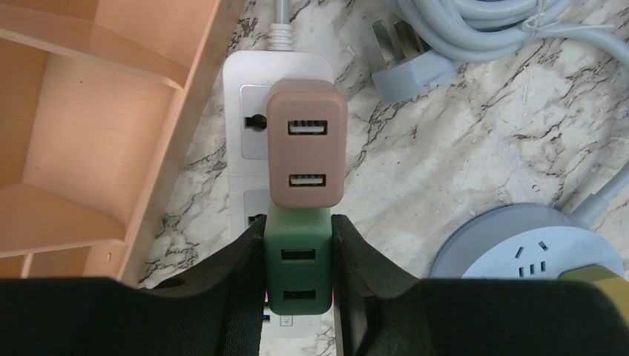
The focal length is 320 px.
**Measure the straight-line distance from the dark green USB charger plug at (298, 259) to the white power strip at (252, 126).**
6.3 cm.

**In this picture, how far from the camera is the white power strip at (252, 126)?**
14.5 cm.

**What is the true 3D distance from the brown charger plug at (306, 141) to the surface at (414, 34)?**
8.2 cm.

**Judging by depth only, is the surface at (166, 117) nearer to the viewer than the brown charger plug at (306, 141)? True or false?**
False.

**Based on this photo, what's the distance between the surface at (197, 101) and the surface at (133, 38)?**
4.6 cm.

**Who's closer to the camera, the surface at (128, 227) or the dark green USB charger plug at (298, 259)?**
The dark green USB charger plug at (298, 259).

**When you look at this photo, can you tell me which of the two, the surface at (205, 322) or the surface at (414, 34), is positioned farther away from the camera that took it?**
The surface at (414, 34).

